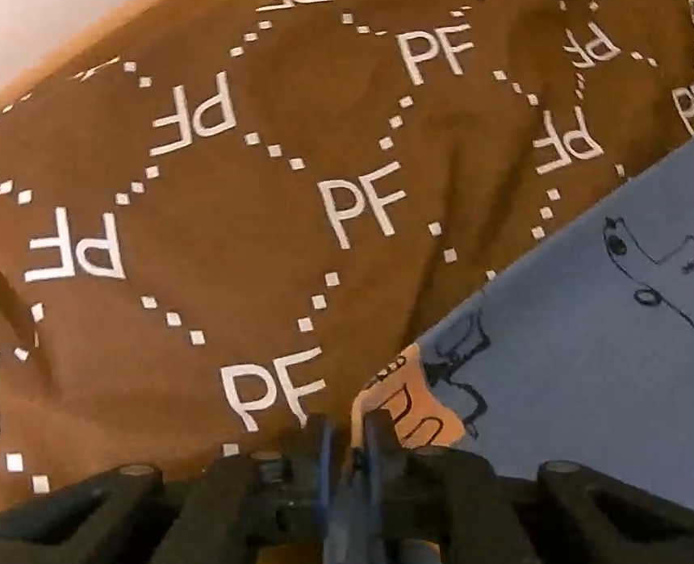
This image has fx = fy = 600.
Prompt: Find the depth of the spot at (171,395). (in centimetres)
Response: About 17.3 cm.

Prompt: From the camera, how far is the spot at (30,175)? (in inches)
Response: The camera is 7.5 in from the spot at (30,175).

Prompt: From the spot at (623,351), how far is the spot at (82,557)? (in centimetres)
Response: I get 19.0 cm.

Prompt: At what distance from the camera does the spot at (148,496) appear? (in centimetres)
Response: Roughly 8.5 cm from the viewpoint.

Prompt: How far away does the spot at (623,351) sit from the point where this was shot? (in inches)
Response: I'd say 7.9 in.

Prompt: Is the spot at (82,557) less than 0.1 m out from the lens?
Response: Yes.

